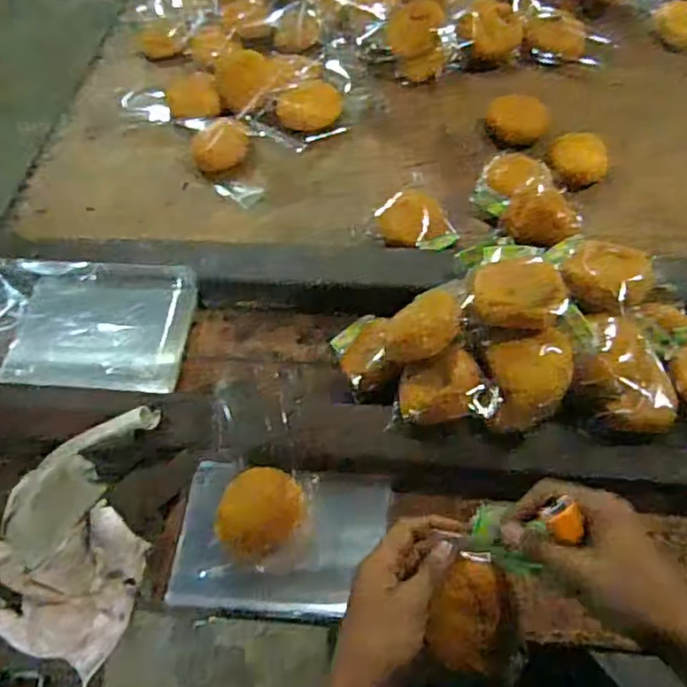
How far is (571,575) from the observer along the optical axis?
1.319 feet

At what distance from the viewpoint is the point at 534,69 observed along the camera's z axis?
2.860ft

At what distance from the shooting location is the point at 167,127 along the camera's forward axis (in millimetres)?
883

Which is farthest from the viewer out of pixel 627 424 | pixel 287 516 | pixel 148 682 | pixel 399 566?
pixel 148 682

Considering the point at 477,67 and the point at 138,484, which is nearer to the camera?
the point at 138,484

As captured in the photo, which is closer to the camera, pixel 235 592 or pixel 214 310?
pixel 235 592

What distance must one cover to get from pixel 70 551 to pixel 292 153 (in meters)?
0.53

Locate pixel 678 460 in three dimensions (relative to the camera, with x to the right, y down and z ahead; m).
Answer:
(0.298, 0.103, 0.550)

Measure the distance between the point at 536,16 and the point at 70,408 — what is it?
813mm

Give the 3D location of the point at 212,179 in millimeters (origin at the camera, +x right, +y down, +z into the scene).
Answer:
(-166, -214, 827)

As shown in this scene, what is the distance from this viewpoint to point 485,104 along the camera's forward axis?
0.85 m

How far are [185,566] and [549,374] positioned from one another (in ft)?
1.19

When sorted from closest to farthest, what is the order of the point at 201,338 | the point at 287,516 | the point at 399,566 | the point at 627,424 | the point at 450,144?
the point at 399,566 → the point at 627,424 → the point at 287,516 → the point at 201,338 → the point at 450,144

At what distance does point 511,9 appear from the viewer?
33.72 inches

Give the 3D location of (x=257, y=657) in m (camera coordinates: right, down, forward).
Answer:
(-0.158, 0.595, 1.281)

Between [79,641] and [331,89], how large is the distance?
2.296 feet

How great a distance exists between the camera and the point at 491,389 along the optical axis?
1.837 feet

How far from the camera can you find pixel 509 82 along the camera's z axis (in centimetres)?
86.9

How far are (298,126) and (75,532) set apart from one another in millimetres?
556

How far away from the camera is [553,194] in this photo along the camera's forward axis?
695 mm

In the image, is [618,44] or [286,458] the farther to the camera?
[618,44]

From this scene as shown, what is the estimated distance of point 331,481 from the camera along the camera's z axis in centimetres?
61.3

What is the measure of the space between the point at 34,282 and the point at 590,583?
61.0cm
